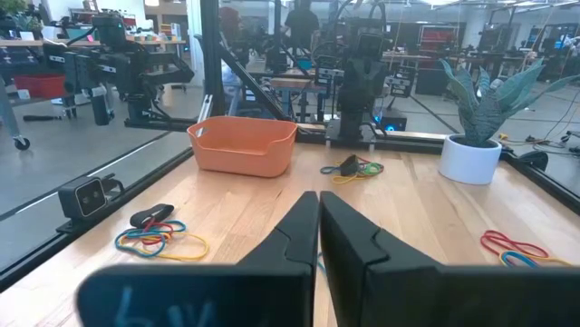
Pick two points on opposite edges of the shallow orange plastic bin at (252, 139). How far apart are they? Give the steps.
True span: about 19.4 cm
Edges: (191, 141), (292, 150)
Span in pixels = sqrt((292 - 191)^2 + (150 - 141)^2) = 101 px
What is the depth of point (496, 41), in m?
3.816
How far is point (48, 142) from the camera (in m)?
3.227
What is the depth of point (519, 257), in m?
0.366
